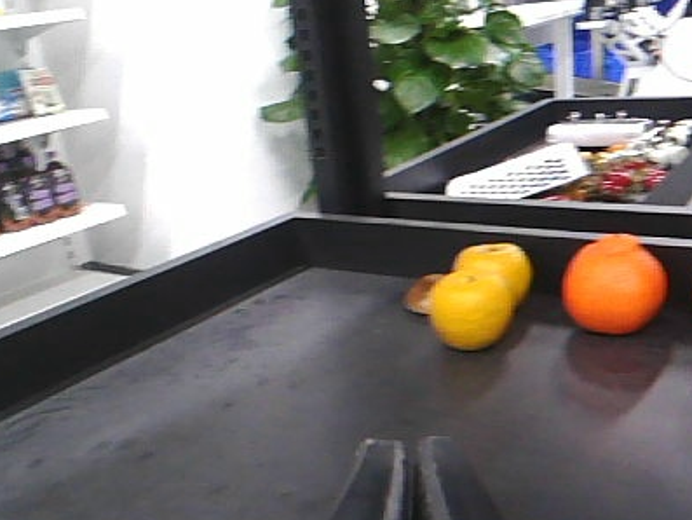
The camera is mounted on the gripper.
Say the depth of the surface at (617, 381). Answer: About 29.5 in.
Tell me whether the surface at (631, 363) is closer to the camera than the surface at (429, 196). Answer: Yes.
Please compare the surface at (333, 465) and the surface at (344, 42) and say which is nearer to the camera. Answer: The surface at (333, 465).
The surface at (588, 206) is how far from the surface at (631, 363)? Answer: About 12.1 in.
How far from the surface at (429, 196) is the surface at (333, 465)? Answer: About 20.9 in.
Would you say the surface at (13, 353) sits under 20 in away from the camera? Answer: No.
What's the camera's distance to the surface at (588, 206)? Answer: About 40.7 in.
